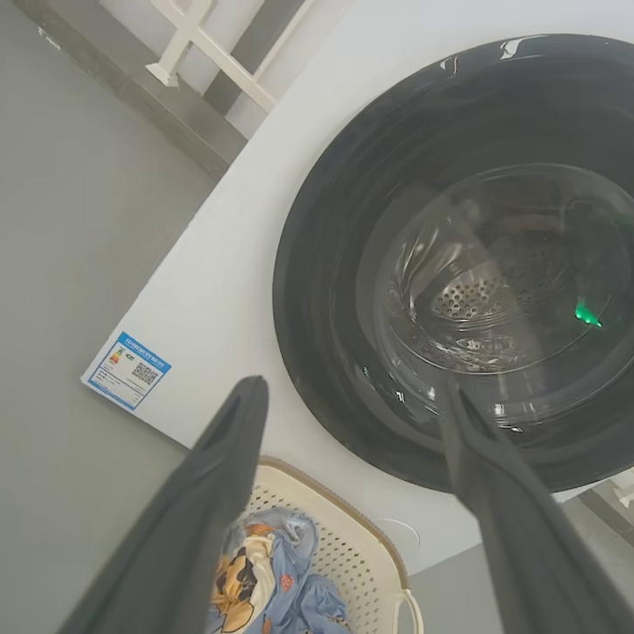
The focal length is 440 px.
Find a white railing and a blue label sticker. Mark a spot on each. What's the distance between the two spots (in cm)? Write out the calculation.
White railing: pixel (165, 71), depth ~ 116.2 cm
Blue label sticker: pixel (130, 371), depth ~ 52.9 cm
Gap across the image ~ 81.2 cm
Depth gap = 116.2 - 52.9 = 63.3 cm
Straight-line distance = sqrt(gap across the image**2 + depth gap**2) = sqrt(81.2**2 + 63.3**2) = 103.0 cm
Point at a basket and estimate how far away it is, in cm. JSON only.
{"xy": [357, 560], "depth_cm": 60.1}
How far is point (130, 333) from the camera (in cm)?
49.9
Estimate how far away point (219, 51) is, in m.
1.083
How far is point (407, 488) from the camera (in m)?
0.608
